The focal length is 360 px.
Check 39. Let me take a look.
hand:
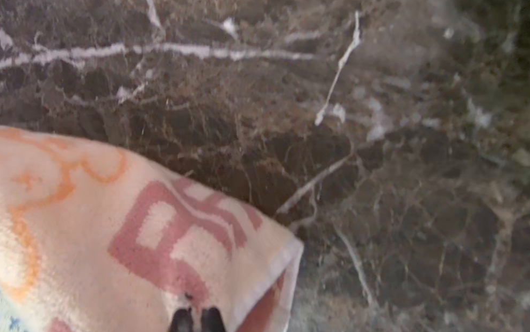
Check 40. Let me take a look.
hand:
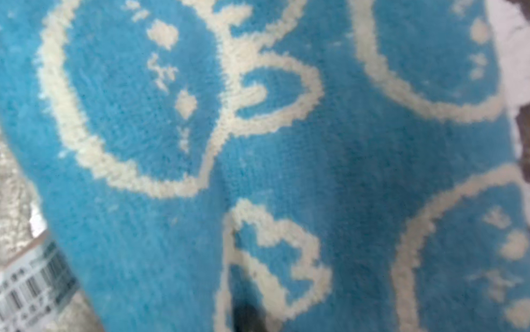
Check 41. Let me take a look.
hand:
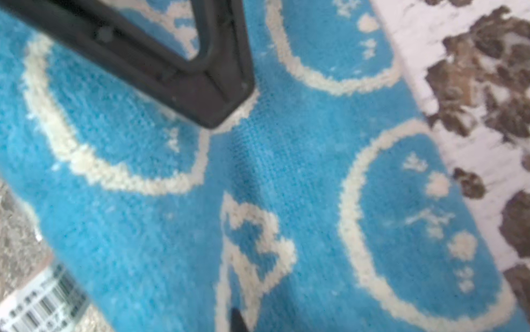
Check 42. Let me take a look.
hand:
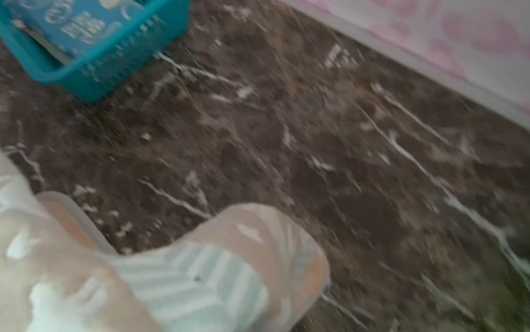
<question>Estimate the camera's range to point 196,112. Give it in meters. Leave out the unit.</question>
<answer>0.472</answer>
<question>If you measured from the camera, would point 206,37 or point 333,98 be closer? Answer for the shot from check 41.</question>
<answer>point 206,37</answer>
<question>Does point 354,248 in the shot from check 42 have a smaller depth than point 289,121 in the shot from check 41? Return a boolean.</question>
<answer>False</answer>
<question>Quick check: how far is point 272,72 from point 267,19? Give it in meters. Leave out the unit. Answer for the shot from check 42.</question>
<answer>0.094</answer>
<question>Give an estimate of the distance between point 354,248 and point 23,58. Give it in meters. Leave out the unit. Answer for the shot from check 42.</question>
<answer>0.425</answer>
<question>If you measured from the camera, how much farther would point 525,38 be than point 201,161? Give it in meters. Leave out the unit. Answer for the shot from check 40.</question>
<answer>0.042</answer>
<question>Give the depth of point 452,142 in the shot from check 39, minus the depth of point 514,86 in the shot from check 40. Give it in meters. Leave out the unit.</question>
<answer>0.061</answer>
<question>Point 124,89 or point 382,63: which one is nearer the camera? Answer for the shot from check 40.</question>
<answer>point 124,89</answer>
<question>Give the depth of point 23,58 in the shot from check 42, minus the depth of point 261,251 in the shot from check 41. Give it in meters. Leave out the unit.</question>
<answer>0.276</answer>
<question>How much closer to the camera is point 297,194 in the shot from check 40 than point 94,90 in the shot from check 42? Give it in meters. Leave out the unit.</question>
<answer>0.357</answer>
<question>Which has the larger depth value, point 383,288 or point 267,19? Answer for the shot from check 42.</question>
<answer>point 267,19</answer>
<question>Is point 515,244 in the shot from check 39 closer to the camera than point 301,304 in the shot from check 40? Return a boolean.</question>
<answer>False</answer>
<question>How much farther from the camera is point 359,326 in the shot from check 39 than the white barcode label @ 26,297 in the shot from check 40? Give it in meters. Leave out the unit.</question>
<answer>0.103</answer>
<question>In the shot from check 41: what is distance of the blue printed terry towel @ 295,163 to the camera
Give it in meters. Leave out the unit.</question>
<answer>0.110</answer>
